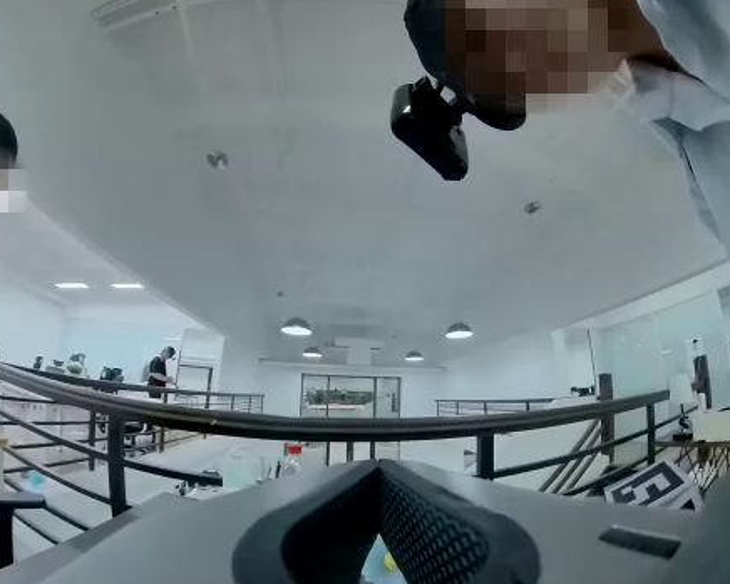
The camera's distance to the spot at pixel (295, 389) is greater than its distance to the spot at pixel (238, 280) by 1.9 m.
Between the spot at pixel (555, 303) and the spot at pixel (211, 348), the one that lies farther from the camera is the spot at pixel (211, 348).
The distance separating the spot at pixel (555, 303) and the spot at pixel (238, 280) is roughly 5.8 m.
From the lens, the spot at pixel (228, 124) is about 2.4 m away.
